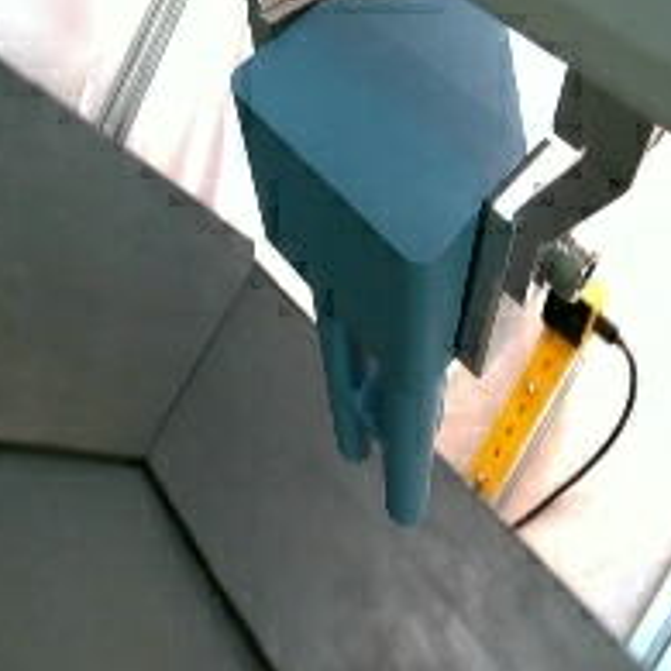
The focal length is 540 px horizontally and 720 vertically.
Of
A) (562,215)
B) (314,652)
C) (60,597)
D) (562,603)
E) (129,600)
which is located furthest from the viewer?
(562,603)

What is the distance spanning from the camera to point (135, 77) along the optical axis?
0.920m

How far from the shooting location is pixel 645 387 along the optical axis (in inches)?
19.53

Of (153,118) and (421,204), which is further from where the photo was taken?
(153,118)

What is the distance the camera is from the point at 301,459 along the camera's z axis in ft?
1.535

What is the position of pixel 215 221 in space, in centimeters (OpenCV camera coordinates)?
(-12.7, -9.0, 57.4)

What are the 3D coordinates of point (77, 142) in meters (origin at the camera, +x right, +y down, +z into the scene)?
(-0.208, -0.117, 0.440)

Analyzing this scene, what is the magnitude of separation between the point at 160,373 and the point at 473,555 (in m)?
0.294

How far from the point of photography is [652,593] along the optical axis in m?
0.456

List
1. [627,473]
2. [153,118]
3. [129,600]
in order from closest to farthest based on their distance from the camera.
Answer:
[129,600], [627,473], [153,118]

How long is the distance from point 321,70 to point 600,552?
48.0 cm

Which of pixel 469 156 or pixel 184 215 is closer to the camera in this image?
pixel 469 156

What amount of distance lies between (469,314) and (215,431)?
0.382 m

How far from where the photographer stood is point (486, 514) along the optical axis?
44.6cm

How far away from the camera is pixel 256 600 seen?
39.5 centimetres

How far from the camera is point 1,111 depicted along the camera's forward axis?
0.390 meters

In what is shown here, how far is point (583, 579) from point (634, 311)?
0.199m

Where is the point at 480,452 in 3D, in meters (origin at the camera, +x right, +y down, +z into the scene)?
(0.141, 0.086, 0.520)

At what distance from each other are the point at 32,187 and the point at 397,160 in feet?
1.214

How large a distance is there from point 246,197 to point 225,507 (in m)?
0.445

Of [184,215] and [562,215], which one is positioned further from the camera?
[184,215]

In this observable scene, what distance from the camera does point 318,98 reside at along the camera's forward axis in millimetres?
127

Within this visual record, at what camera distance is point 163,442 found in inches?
18.69
